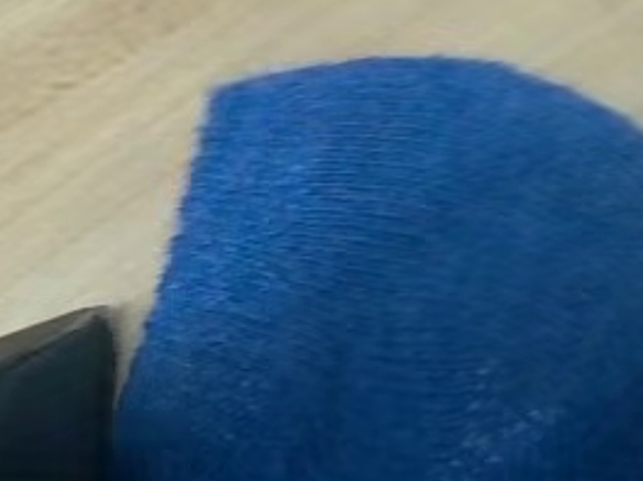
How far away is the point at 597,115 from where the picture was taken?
11.6 centimetres

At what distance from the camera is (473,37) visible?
13.4 cm

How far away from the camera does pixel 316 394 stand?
9.7 centimetres

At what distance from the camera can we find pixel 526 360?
9.5 centimetres

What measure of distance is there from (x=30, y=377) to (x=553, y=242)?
0.053 metres

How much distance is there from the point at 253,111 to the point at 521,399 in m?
0.054

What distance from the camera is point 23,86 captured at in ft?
0.461

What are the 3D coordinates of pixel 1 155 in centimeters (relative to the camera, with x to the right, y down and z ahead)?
(-4.3, -1.2, 13.5)

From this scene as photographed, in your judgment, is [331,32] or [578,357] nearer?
[578,357]

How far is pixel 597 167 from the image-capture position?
0.107 metres

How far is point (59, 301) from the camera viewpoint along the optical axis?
12.1 cm

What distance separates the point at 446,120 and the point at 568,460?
4.2 centimetres

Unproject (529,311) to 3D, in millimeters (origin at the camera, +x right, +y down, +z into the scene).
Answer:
(21, 7, 98)

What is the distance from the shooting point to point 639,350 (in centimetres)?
9.5

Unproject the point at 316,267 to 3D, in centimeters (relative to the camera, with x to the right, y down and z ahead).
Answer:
(0.0, 0.3, 10.3)

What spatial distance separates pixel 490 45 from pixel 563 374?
0.183 feet

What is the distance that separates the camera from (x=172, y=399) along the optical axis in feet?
0.326

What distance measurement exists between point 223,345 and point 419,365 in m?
0.020

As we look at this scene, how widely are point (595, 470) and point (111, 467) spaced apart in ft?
0.153
